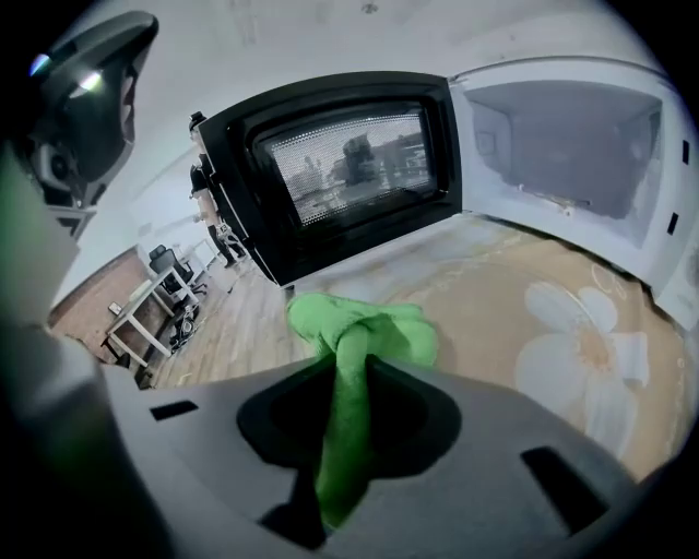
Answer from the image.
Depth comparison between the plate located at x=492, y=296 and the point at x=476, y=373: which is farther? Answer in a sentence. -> Measured from the camera, the farther of the plate located at x=492, y=296 and the point at x=476, y=373 is the plate located at x=492, y=296.
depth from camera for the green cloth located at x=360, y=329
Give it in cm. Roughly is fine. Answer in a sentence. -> The green cloth located at x=360, y=329 has a depth from the camera of 11 cm.
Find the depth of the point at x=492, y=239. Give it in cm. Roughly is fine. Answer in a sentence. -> The z-distance from the camera to the point at x=492, y=239 is 19 cm.
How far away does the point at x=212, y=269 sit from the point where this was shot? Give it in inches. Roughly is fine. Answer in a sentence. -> Looking through the camera, the point at x=212, y=269 is about 130 in away.
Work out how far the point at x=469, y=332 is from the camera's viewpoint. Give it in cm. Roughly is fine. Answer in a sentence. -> The point at x=469, y=332 has a depth from the camera of 11 cm.
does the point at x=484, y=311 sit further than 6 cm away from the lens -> Yes
